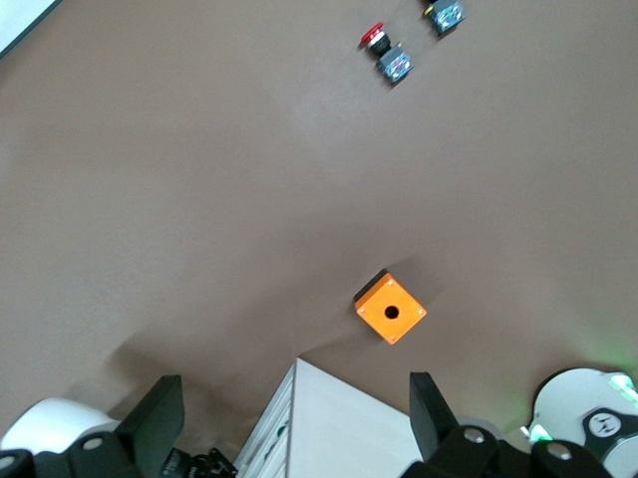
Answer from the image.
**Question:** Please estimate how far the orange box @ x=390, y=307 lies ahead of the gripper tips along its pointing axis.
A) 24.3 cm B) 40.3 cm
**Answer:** B

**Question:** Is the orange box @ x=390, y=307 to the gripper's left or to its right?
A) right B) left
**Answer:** A

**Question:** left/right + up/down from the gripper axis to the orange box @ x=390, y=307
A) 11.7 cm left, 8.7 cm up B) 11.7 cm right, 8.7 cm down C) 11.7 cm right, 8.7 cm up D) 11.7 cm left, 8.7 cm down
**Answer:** B

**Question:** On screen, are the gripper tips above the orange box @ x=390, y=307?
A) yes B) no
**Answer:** B

